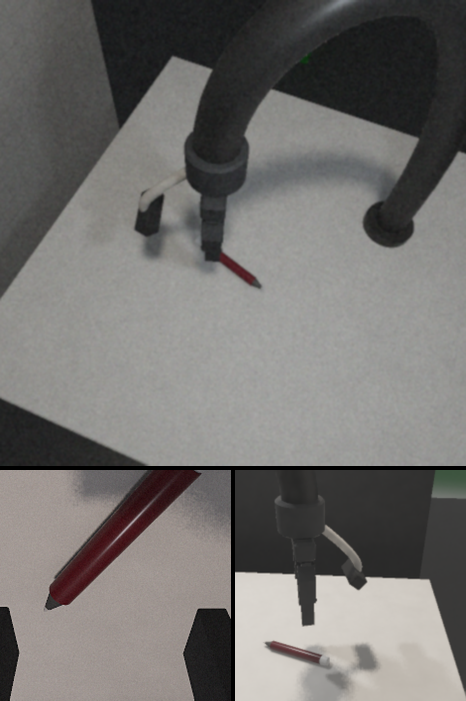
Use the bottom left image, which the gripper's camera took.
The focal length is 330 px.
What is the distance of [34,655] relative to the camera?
0.27 metres

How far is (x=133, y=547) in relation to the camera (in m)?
0.19

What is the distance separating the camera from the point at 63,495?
16.8cm

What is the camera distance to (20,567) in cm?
20.2

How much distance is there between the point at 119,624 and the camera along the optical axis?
24.4 centimetres

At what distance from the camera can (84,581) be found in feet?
0.62

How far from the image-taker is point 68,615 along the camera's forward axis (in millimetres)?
236

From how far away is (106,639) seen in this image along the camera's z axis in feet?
0.85
